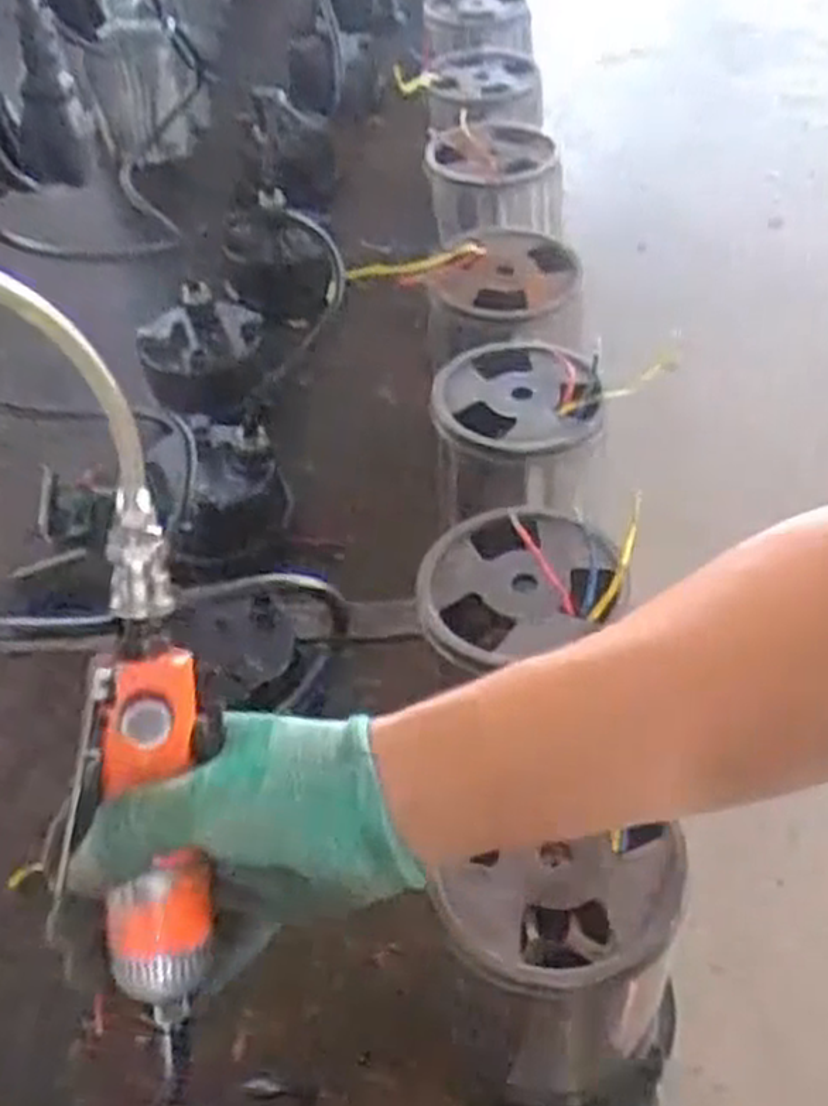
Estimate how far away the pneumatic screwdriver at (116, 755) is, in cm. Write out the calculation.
Edges: (119, 493), (175, 1090)
Real size across the view: about 23.5 cm
Apparent size = sqrt((175 - 119)^2 + (1090 - 493)^2) = 600 px
Focal length: about 1080 px
Depth = focal length * real size / apparent size = 1080 * 23.5 / 600 = 42.3 cm
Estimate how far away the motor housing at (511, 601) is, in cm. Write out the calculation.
Edges: (415, 589), (626, 589)
Real size across the view: about 11.9 cm
Apparent size = 626 - 415 = 211 px
Depth = focal length * real size / apparent size = 1080 * 11.9 / 211 = 60.9 cm
